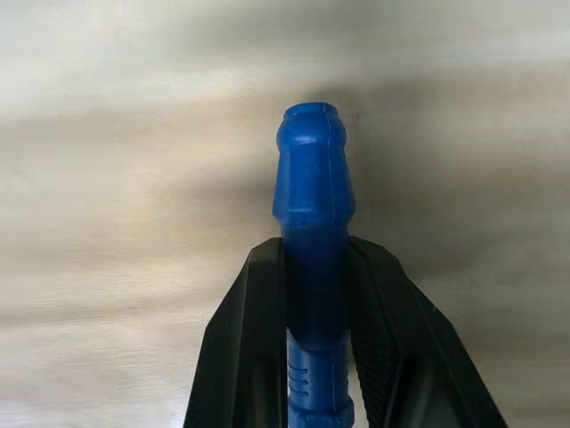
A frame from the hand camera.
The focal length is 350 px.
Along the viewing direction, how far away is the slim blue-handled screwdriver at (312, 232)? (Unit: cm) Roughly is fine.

about 8 centimetres

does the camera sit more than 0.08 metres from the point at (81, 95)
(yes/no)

yes

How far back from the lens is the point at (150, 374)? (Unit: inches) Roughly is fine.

about 5 inches

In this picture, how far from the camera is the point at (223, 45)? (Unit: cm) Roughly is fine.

about 11 centimetres

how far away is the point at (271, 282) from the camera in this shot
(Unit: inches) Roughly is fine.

about 3 inches

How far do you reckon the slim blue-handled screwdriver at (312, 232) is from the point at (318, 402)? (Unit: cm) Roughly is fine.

about 5 centimetres

